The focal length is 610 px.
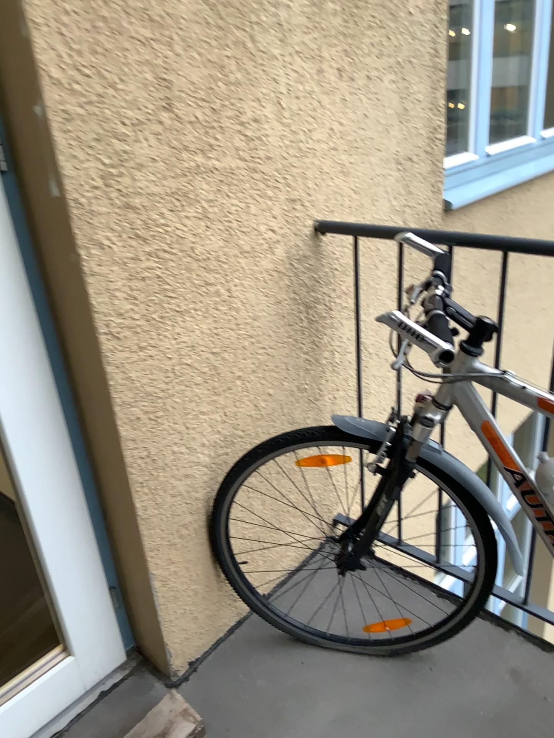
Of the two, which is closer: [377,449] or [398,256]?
[377,449]

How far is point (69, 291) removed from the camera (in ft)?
3.93

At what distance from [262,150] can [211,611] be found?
1196 mm

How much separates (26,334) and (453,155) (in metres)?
1.94

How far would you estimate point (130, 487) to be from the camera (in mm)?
1369

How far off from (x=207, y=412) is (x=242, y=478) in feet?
0.59

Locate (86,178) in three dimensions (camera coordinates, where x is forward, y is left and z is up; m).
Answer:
(1.11, 0.34, 0.33)

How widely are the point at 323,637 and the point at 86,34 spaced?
1480 mm

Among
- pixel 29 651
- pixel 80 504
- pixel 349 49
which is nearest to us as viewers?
pixel 80 504

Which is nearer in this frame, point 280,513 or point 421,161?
point 280,513

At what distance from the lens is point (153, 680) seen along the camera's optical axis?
5.26 feet

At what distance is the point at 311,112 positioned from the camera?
1518 millimetres

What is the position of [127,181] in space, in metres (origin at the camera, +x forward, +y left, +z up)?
(1.17, 0.28, 0.34)

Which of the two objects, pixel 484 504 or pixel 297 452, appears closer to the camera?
pixel 484 504

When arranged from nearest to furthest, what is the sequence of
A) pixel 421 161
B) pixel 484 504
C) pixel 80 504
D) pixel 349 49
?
1. pixel 484 504
2. pixel 80 504
3. pixel 349 49
4. pixel 421 161

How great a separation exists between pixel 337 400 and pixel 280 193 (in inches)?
26.1

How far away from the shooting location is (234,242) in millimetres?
1419

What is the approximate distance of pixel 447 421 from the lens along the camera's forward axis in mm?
1784

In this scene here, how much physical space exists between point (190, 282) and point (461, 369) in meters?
0.60

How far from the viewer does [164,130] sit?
120 centimetres

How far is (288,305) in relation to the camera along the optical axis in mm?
1609

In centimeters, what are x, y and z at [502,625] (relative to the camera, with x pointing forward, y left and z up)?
(160, -59, -69)

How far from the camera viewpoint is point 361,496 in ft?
6.78
